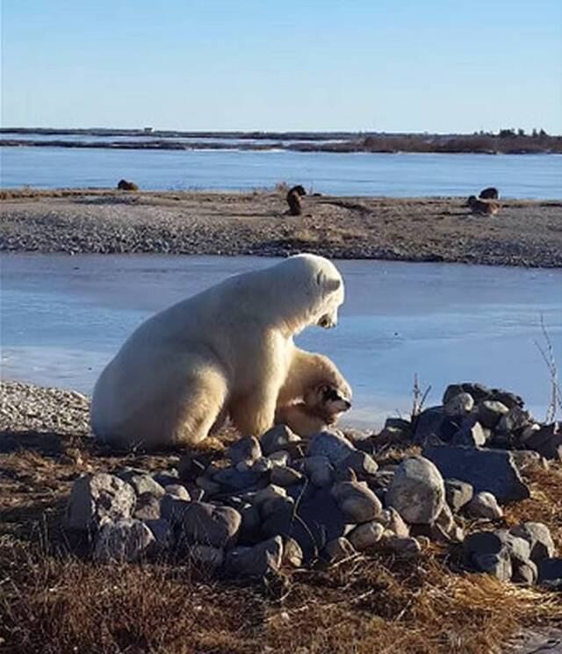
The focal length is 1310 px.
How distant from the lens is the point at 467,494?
6363 millimetres

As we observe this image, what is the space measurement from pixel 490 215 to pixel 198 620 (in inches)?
1250

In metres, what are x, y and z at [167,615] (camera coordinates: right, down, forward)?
(-0.41, 1.05, 4.77)

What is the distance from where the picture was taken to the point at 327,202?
129 ft

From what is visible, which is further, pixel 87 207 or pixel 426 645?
pixel 87 207

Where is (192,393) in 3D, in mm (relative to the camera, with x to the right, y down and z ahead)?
(-564, 426, 8398)

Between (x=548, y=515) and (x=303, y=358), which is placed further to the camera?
(x=303, y=358)

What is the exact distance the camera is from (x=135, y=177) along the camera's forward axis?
59969 mm

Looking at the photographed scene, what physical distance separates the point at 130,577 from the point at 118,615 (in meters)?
0.21

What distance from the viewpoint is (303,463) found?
6488 mm

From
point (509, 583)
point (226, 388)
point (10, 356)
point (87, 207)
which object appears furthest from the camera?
point (87, 207)

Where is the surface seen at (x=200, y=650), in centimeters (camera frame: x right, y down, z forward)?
(-29, 115, 467)

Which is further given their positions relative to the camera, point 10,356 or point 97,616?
point 10,356

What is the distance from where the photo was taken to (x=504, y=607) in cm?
527

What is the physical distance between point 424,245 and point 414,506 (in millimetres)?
24360

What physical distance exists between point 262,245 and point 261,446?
22.7 metres

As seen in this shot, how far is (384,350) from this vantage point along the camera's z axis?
15.3m

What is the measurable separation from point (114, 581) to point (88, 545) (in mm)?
569

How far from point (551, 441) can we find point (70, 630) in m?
3.99

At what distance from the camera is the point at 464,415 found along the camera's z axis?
26.8 ft

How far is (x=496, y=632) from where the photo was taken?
16.6 ft

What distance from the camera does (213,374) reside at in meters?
8.45

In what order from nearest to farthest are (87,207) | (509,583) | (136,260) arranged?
(509,583)
(136,260)
(87,207)
